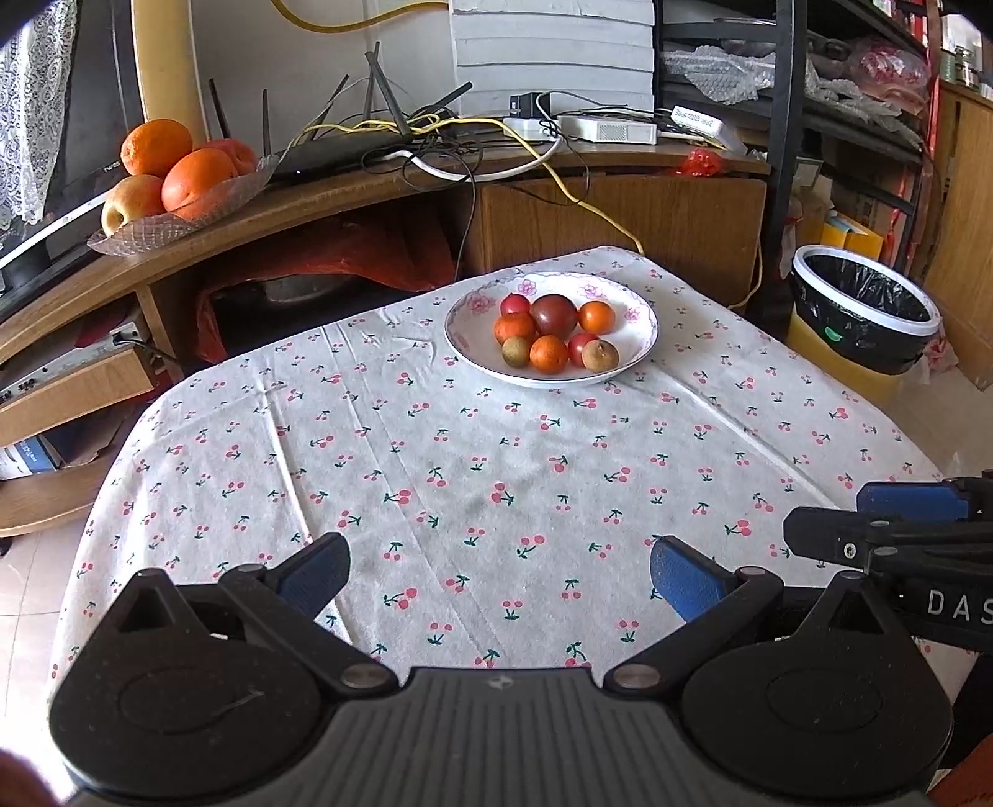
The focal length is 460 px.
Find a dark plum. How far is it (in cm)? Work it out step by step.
Location: (553, 315)
Edges: (530, 309), (577, 322)
Apparent size = √((577 - 530)² + (322 - 309)²) = 49 px
Physical size ≈ 4.0 cm
Depth = focal length × physical size / apparent size = 460 × 4.0 / 49 = 37.6 cm
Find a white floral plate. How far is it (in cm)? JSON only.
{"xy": [640, 336], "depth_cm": 36.1}
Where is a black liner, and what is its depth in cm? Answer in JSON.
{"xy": [875, 344], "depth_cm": 43.6}
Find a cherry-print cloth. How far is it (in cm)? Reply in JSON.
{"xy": [497, 472], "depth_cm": 29.3}
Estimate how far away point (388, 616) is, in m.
0.22
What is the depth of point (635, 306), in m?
0.38
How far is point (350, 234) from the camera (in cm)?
49.9
